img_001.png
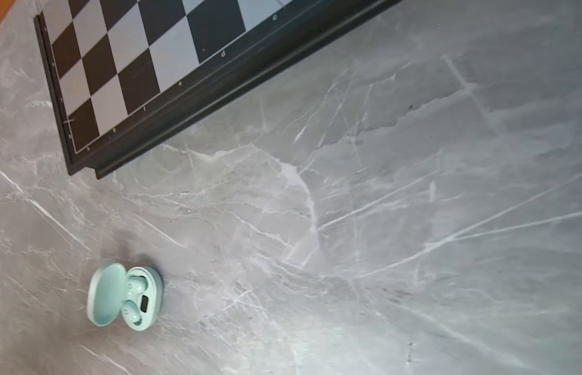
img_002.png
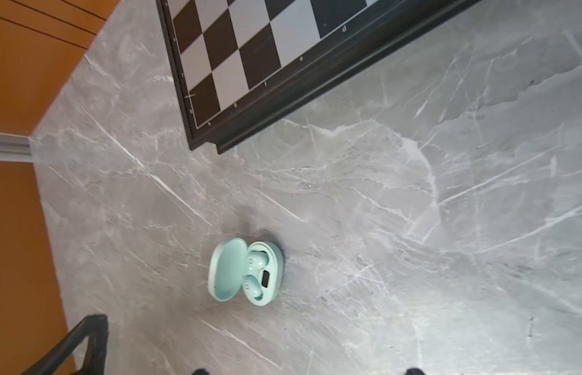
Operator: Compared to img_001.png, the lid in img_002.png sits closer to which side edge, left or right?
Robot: right
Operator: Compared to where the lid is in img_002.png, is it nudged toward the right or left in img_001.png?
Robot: left
